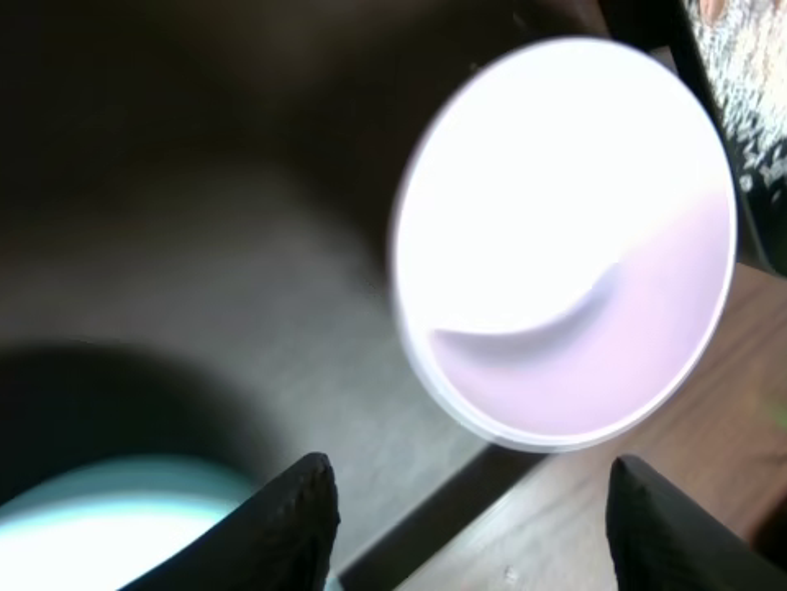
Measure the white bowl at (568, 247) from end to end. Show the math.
Physical span ≈ 12.5 cm
Edge pixels: (563, 38), (563, 450)
Span in pixels = 450 - 38 = 412 px
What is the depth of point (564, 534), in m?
0.24
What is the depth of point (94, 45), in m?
0.14
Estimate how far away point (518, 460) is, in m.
0.21
